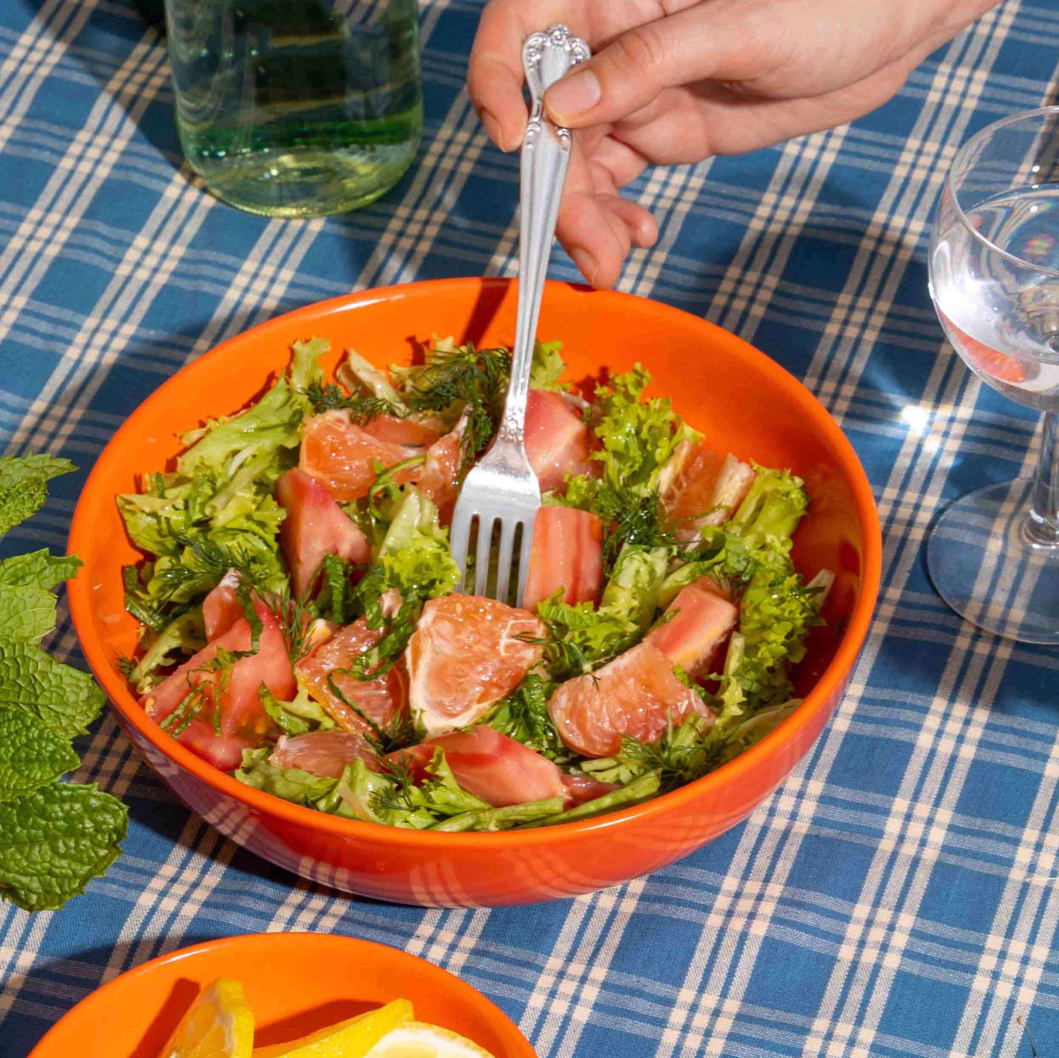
### Checking: how far is the silver fork located at [539, 215] from my camera right now? (in cm) A rough figure will do.
66

### Work out how far the silver fork located at [539, 215] is from the tomato wedge located at [228, 691]. (in cm) A rough figure will do.
18

### Guess how far the tomato wedge located at [228, 691] is from the lens. (in cm) A rough figure will do.
62

### need distance the spot at [906, 353] to the spot at [160, 337]
(in cm) A rough figure will do.
27

### How far are the spot at [775, 0] and the spot at [540, 160] from each other? (in cm) A rough figure will do.
12

### Say the depth of the spot at [160, 337]. (in cm) A rough figure will do.
79

### does the spot at [775, 0] exceed 100 cm in distance from the camera
No.

